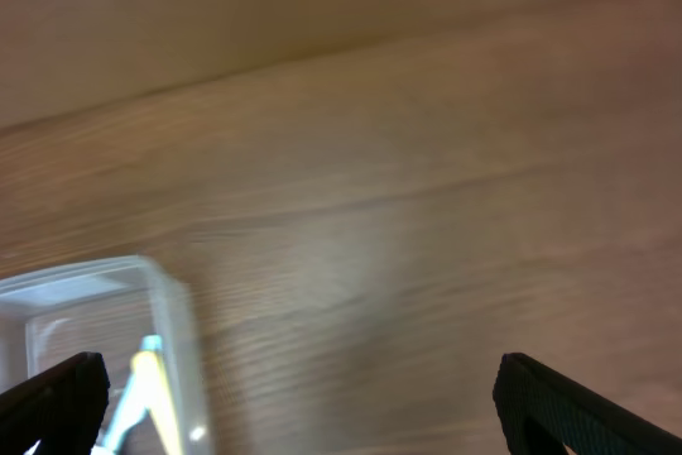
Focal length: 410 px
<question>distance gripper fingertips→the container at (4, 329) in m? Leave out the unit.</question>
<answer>0.408</answer>
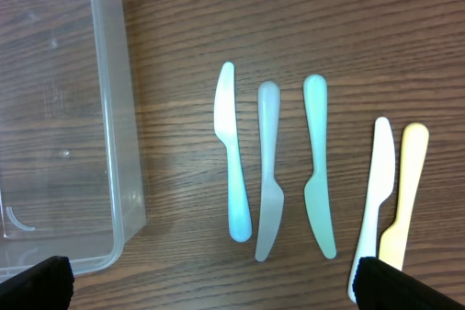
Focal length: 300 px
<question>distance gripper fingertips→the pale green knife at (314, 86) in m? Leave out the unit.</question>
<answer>0.245</answer>
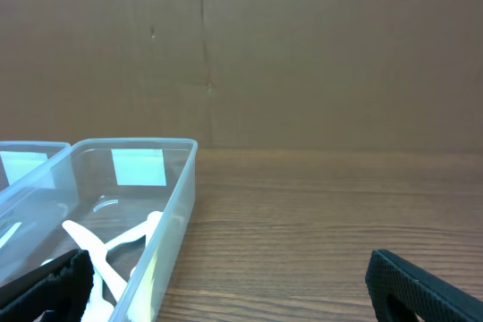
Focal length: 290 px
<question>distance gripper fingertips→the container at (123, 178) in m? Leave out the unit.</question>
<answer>0.406</answer>
